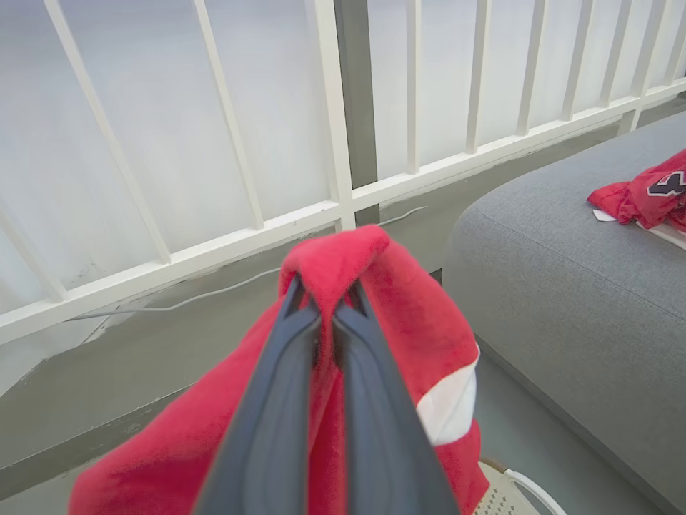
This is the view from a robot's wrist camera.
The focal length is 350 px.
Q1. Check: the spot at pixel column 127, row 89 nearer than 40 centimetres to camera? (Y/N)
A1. N.

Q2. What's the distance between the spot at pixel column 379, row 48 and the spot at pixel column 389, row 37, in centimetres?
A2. About 4.3 centimetres.

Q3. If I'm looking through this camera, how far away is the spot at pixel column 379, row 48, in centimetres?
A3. About 88.6 centimetres.

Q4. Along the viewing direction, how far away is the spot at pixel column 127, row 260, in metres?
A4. About 0.855 metres.

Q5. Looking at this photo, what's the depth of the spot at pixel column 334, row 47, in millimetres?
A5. About 625 millimetres.

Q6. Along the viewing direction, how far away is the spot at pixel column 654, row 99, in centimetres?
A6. About 123.4 centimetres.

